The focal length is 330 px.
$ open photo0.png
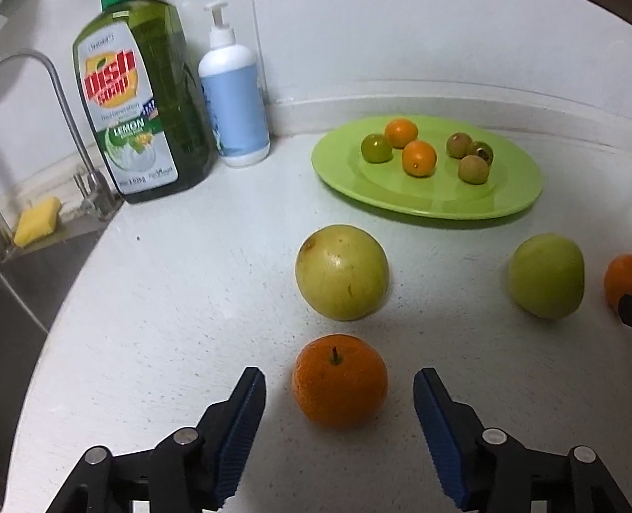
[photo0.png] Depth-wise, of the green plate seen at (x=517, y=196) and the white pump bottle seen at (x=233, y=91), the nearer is the green plate.
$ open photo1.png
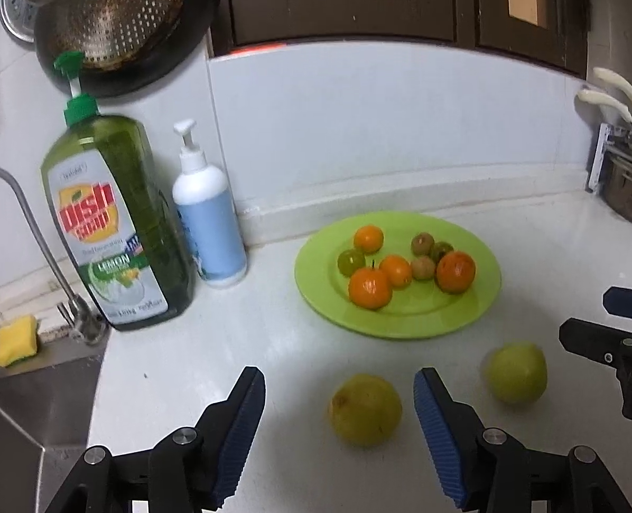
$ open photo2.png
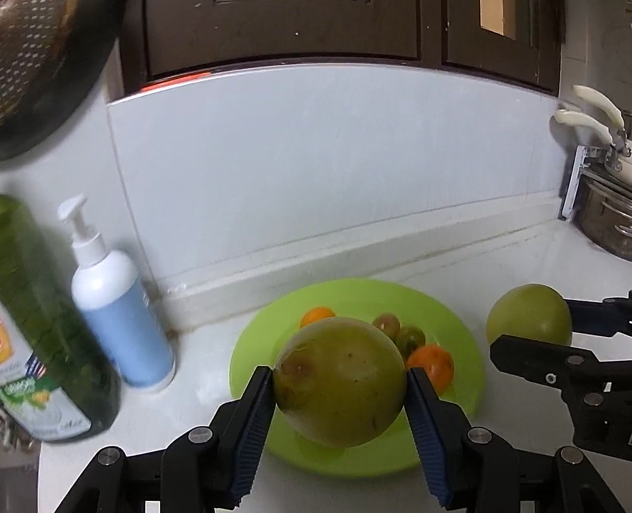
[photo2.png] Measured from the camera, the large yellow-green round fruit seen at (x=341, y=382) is 0.092 meters away.
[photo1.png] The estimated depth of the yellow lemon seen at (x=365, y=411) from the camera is 0.173 meters.
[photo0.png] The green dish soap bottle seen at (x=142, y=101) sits 0.247 meters from the camera.
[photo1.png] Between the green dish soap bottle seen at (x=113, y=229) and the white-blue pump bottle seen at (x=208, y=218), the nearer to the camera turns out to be the green dish soap bottle.
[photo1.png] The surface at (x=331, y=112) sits 0.376 meters from the camera.
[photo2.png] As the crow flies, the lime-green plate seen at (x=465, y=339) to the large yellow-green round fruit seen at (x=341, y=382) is 0.222 meters.
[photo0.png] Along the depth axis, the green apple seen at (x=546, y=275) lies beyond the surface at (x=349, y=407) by 0.021 meters.
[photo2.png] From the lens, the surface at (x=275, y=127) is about 0.291 meters away.
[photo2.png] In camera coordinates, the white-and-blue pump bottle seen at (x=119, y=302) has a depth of 0.210 meters.
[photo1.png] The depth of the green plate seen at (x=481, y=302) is 0.272 meters.
